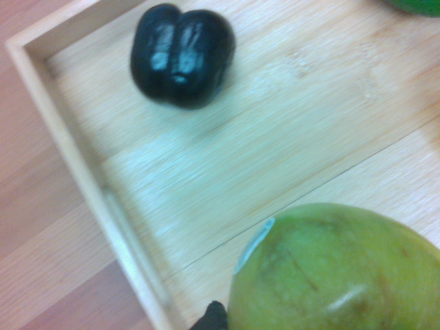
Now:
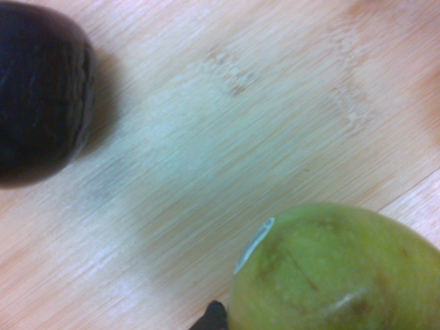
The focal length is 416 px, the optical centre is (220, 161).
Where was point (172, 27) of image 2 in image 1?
[270, 35]
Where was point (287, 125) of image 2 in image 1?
[330, 96]
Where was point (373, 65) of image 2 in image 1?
[383, 67]
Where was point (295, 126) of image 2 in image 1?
[335, 97]
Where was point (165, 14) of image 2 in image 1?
[267, 28]
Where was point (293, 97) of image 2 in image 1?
[335, 81]
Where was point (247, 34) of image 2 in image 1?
[312, 42]
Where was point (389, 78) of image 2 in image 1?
[392, 75]
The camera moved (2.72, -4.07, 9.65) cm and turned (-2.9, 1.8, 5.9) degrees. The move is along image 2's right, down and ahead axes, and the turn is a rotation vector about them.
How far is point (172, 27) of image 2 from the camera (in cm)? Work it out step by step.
Match in image 1: (270, 35)
Lens distortion: small
Without the rotation = (270, 35) rotated by (2.9, -1.8, -5.9) degrees = (243, 8)
Parallax in x = 243 - 172 = 71 px
Pixels from centre = 243 - 220 = 23 px
Depth = (focal length · move right - pixels from centre · move ahead) / parallax = (416 · 2.72 - 23 · 9.65) / 71 = (1131.52 - 221.95) / 71 = 909.57 / 71 = 12.8 cm
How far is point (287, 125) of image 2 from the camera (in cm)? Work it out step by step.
Match in image 1: (330, 96)
Lens distortion: small
Without the rotation = (330, 96) rotated by (2.9, -1.8, -5.9) degrees = (309, 64)
Parallax in y = 64 - 125 = -61 px
Pixels from centre = 64 - 161 = -97 px
Depth = (focal length · move down - pixels from centre · move ahead) / parallax = (416 · (-4.07) - (-97) · 9.65) / (-61) = (-1693.12 - (-936.05)) / (-61) = -757.07 / (-61) = 12.4 cm
